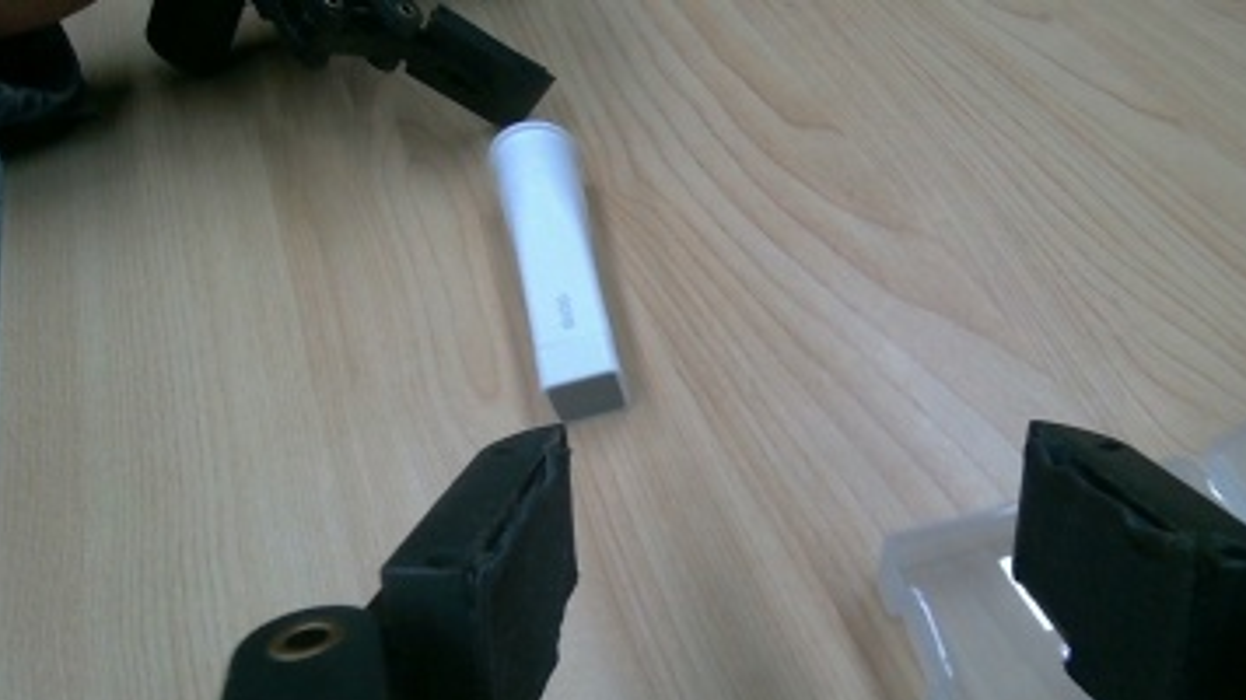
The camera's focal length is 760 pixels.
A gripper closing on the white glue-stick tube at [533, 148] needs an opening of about 0.7 in.
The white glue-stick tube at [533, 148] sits 8.4 in from the camera.
